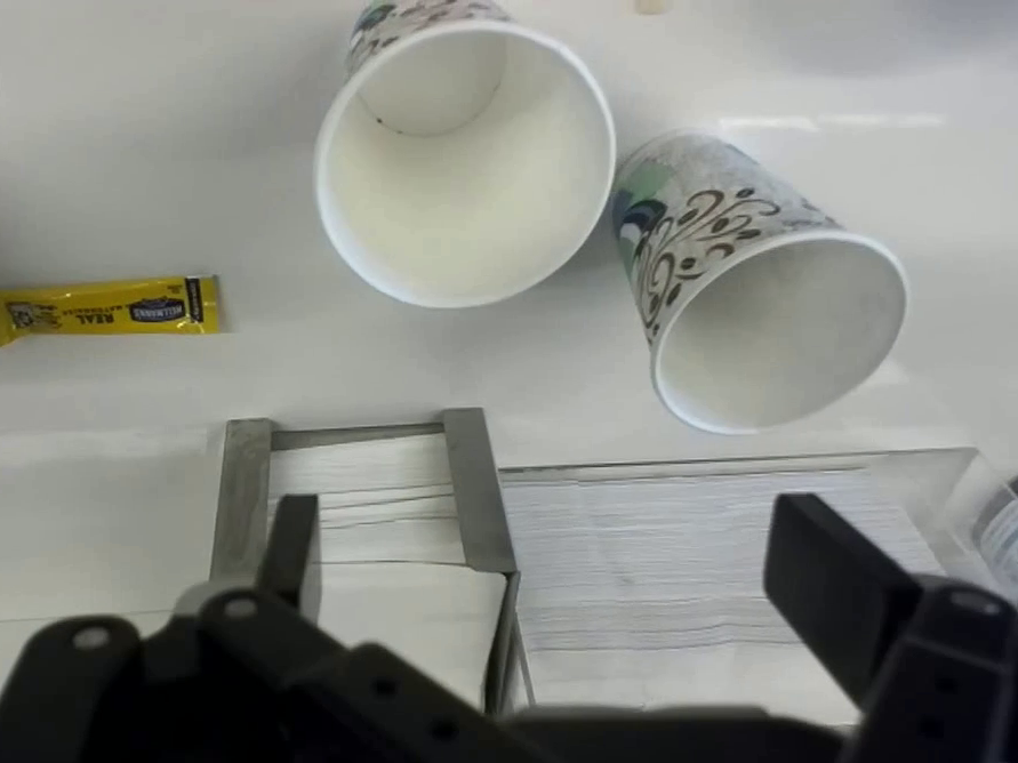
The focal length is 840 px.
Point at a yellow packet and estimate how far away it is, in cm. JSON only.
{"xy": [129, 306], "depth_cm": 39.3}
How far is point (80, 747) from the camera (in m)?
0.084
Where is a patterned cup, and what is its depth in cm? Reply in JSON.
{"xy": [769, 289], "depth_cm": 35.6}
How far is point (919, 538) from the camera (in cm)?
46.6
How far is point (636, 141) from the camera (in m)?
0.362
